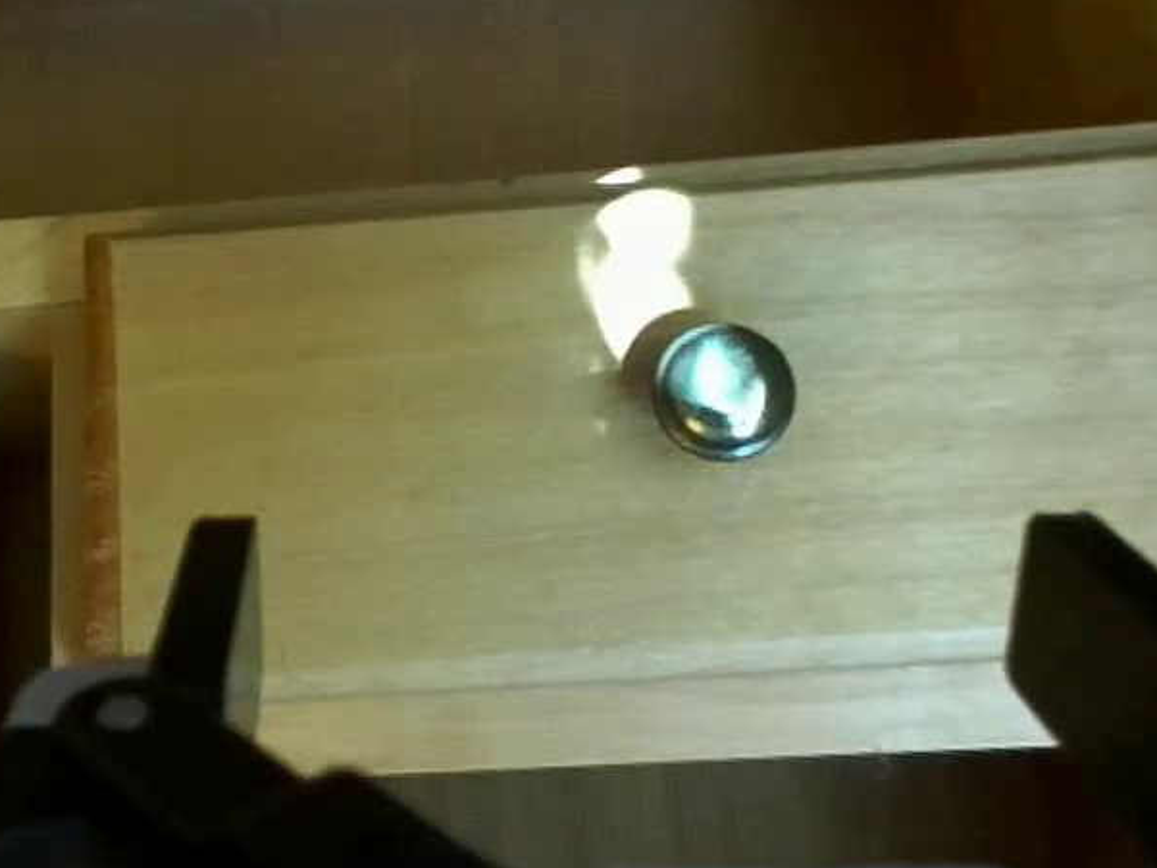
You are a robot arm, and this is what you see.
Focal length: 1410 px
Confirm or deny: the small round shiny knob is wider than 10mm. Write 1 for yes and 0 for no. 1
Distance of the small round shiny knob from the lens, in millimetres? Roughly is fine. 219mm.
